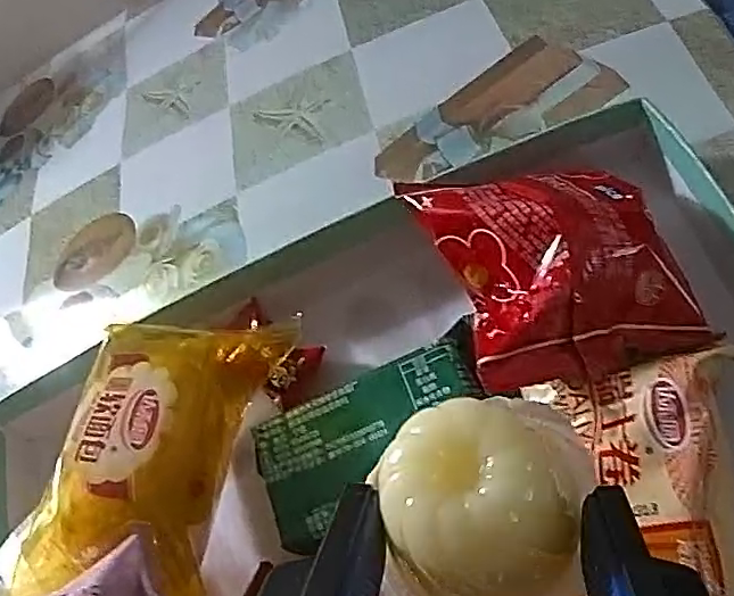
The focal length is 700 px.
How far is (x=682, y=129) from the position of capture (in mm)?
233

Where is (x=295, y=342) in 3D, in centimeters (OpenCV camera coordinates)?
(-2.3, 1.5, 22.7)

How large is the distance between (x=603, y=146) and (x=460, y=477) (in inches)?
5.78

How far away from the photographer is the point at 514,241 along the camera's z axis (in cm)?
18.9

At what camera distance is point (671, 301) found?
0.176 meters

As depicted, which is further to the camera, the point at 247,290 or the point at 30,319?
the point at 30,319

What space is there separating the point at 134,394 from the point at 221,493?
0.040 meters

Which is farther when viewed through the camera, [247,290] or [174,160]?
[174,160]

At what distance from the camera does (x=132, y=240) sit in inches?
12.32

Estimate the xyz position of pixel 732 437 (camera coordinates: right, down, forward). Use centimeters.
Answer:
(10.5, 4.0, 17.9)

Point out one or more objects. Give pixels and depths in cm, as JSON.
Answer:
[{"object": "red packet", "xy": [565, 268], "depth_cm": 17.3}, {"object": "pale yellow pudding cup", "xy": [479, 519], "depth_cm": 11.0}]

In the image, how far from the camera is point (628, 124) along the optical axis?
21.6 centimetres

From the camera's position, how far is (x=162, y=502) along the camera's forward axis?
0.174 m

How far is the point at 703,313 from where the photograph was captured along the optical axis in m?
0.196

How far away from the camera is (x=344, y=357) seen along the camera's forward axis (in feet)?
0.788

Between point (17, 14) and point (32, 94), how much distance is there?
0.058 meters

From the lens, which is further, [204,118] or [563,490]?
[204,118]

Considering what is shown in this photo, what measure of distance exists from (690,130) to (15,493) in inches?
11.94
